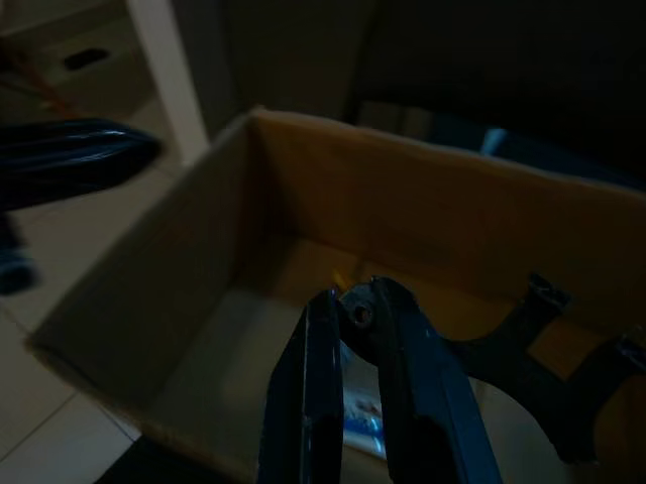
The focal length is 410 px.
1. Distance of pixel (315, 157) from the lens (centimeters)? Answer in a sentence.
The camera is separated from pixel (315, 157) by 35 centimeters.
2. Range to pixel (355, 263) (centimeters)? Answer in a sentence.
The distance from the camera to pixel (355, 263) is 43 centimeters.
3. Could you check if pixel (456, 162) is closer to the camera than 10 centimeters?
No
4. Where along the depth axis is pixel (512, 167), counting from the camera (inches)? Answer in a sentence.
Relative to the camera, pixel (512, 167) sits at a depth of 12 inches.
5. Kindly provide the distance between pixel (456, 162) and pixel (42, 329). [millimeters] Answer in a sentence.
distance from pixel (456, 162) to pixel (42, 329) is roughly 291 millimeters
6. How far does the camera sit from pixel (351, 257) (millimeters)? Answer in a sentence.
Pixel (351, 257) lies at roughly 436 millimeters from the camera.
